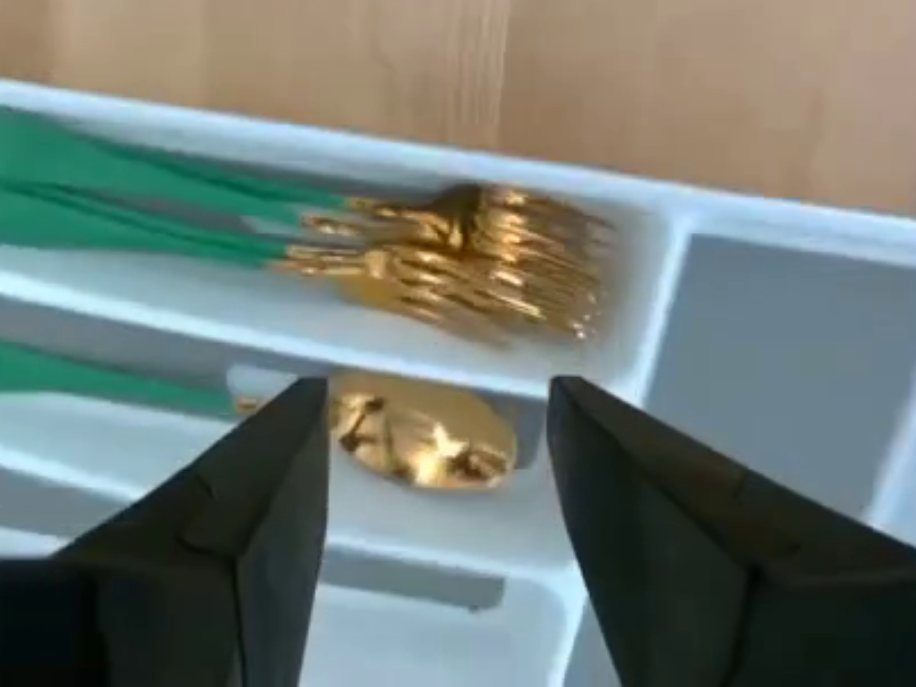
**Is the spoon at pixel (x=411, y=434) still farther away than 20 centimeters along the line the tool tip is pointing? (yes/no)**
No.

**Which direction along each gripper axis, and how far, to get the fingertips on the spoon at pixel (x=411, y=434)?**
Right: 0.2 centimeters / down: 6.7 centimeters / forward: 10.0 centimeters.

